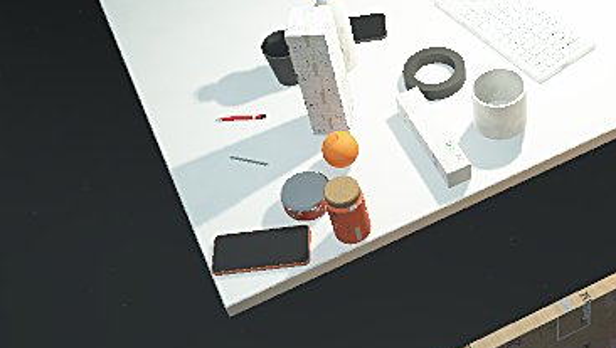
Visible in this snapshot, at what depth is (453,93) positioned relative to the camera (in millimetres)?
1595

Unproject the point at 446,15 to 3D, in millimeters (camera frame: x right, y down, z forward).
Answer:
(266, -303, 1733)

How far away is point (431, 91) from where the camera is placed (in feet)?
5.191

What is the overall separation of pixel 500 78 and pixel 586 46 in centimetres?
19.2

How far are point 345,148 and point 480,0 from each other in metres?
0.445

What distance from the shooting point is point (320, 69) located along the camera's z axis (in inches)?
58.03

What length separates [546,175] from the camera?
2288 millimetres

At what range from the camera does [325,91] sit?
151.2cm

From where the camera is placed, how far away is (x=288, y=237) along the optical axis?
4.793 ft

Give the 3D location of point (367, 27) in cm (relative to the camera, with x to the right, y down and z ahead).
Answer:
(11.5, -28.1, 174.5)

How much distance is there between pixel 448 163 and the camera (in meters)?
1.450

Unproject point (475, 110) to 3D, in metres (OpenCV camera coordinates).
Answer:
(0.277, -0.106, 1.493)

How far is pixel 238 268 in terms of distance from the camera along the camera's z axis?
4.736ft

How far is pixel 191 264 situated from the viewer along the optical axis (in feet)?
7.695
